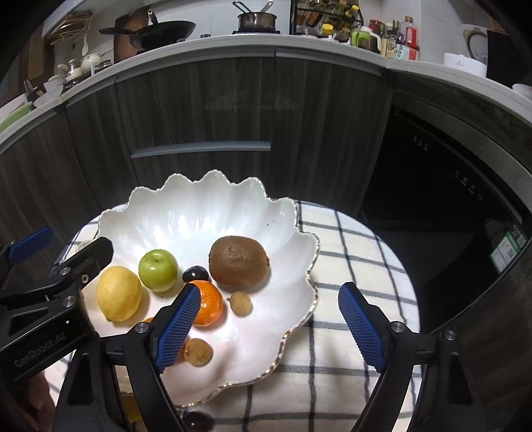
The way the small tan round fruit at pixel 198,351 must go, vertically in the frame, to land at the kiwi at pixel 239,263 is up.
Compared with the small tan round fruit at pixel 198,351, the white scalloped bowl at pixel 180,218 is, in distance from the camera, farther.
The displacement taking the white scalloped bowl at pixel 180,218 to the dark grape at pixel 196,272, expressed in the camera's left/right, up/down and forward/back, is 5.3 cm to the right, 6.4 cm down and 7.2 cm back.
